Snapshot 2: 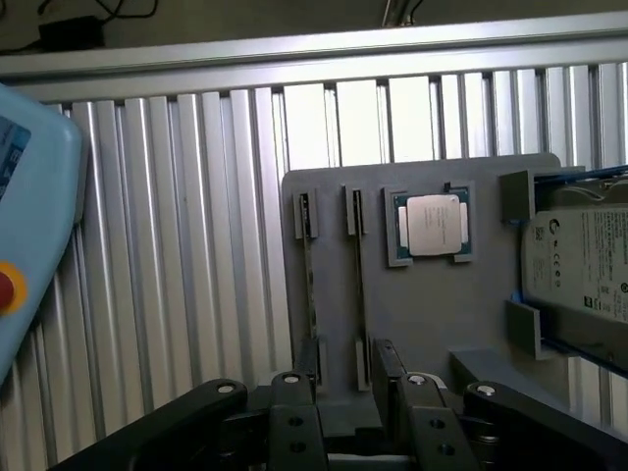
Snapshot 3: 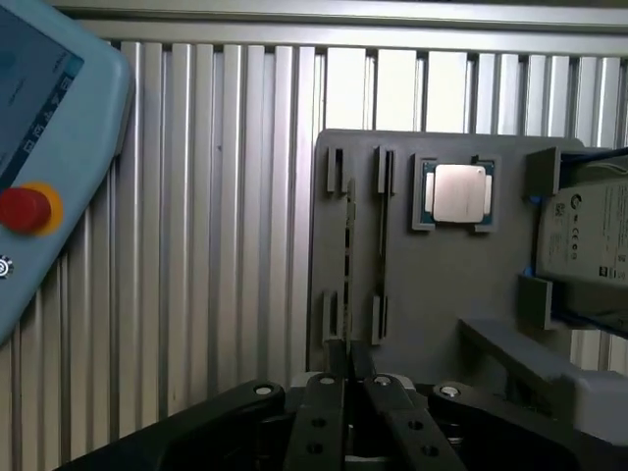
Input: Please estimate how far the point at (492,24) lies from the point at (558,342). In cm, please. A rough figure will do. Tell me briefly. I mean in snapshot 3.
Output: About 26cm, straight-line.
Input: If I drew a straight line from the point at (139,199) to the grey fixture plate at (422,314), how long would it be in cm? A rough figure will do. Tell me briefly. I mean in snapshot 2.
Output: 23cm
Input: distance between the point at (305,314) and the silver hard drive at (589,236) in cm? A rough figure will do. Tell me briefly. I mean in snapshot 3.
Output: Estimated: 20cm.
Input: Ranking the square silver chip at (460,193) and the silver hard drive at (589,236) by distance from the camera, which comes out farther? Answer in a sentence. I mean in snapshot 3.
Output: The square silver chip lies farther out.
